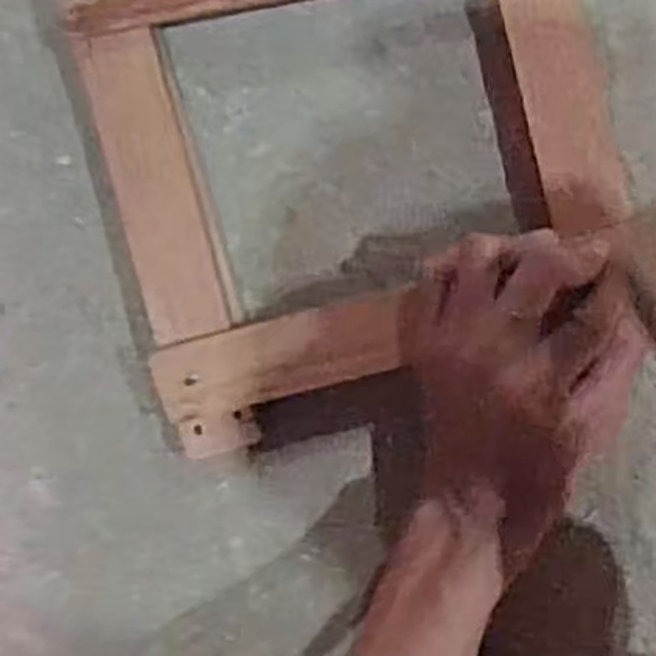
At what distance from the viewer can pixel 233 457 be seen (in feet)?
1.559

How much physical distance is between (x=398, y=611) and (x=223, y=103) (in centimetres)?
24.2

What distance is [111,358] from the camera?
19.24 inches

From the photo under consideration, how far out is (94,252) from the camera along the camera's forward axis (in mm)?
485

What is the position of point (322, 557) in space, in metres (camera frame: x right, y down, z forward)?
(-0.001, 0.108, 0.484)

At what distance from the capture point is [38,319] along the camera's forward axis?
19.57 inches

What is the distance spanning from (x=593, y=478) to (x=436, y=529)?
0.090 metres

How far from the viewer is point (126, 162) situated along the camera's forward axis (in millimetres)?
451

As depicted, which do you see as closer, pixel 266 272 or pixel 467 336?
pixel 467 336

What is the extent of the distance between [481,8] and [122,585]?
32.2 centimetres

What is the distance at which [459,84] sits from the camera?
0.449 m

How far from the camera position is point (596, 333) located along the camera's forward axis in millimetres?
402

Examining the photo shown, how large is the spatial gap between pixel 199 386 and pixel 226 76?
14.5 cm

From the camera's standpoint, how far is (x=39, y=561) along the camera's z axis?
1.661 feet

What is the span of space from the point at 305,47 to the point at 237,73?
3.5 centimetres

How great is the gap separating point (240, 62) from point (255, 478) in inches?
7.70

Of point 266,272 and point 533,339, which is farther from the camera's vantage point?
point 266,272

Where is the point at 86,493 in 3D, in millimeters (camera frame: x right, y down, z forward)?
(-114, 78, 498)

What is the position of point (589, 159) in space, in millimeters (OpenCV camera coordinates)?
(117, -75, 427)

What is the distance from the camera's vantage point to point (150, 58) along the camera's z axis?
1.459 ft
